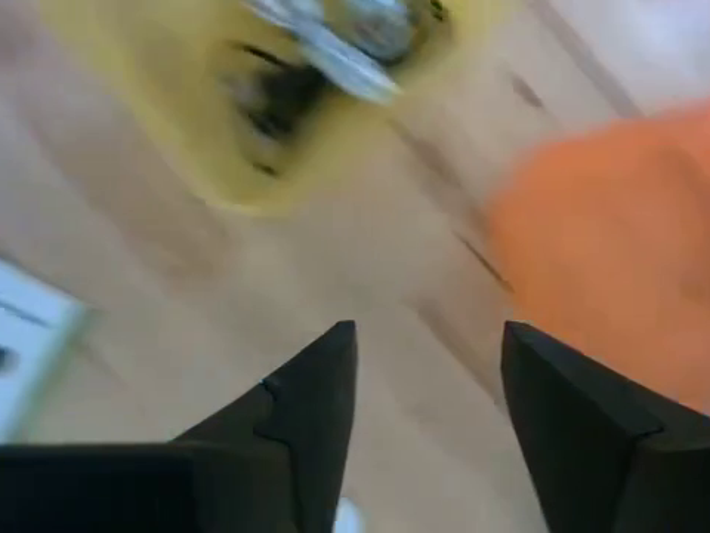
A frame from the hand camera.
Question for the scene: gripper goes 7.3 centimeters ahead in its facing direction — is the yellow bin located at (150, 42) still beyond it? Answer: yes
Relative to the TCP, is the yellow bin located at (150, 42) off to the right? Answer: no
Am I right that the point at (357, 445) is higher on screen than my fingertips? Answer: no
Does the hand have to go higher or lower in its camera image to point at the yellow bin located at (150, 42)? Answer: up
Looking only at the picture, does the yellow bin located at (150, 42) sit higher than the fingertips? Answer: yes
